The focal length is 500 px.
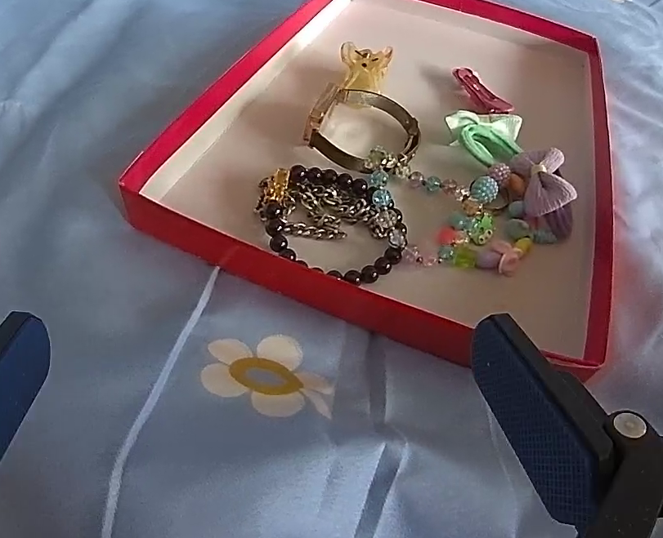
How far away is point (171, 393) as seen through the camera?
0.16 meters

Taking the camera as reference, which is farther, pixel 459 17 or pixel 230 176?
pixel 459 17

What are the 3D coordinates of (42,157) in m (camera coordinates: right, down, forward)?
(-0.171, -0.062, 0.259)

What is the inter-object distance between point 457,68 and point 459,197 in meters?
0.12

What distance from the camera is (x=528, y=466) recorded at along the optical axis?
9.0 cm

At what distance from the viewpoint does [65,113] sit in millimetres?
290

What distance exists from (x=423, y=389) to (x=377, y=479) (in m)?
0.05

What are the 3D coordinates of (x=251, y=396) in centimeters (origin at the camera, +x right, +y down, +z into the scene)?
(-2.6, 4.3, 16.4)

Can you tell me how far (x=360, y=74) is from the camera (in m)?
0.27

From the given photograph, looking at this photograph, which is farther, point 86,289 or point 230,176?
point 230,176

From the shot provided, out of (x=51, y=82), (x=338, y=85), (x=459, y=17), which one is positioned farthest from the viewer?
(x=459, y=17)

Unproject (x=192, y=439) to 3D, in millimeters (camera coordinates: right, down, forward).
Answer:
(-42, 56, 151)

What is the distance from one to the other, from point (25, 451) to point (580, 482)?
16.1 centimetres

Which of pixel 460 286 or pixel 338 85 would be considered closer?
pixel 460 286

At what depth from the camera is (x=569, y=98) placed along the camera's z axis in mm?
306

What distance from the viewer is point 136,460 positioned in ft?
0.47

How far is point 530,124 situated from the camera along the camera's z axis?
286 mm

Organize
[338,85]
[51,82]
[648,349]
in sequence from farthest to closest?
[51,82] → [338,85] → [648,349]

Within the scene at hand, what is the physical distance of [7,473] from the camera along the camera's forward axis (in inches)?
5.39

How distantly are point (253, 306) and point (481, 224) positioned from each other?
110mm

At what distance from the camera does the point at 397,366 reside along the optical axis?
18.9 centimetres

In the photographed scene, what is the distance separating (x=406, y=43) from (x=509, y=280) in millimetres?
206

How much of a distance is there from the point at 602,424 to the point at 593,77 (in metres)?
0.31
